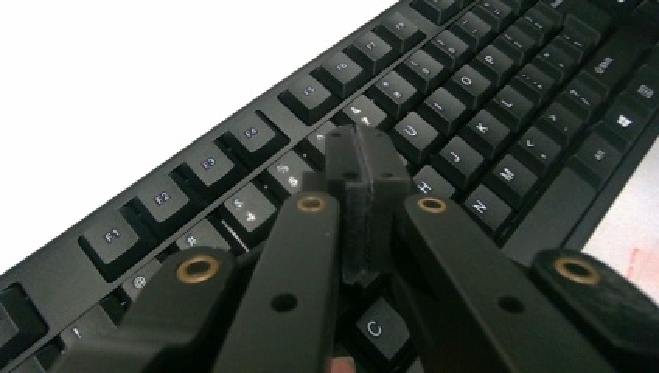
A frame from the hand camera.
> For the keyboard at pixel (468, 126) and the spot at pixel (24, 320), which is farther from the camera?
The keyboard at pixel (468, 126).
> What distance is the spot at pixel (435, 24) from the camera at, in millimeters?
~159 millimeters.
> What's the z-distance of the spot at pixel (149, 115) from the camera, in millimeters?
~148 millimeters.
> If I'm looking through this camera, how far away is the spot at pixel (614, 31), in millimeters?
~170 millimeters.
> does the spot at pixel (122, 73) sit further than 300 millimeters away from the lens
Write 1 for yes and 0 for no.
0
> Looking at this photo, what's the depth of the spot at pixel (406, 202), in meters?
~0.079 meters.
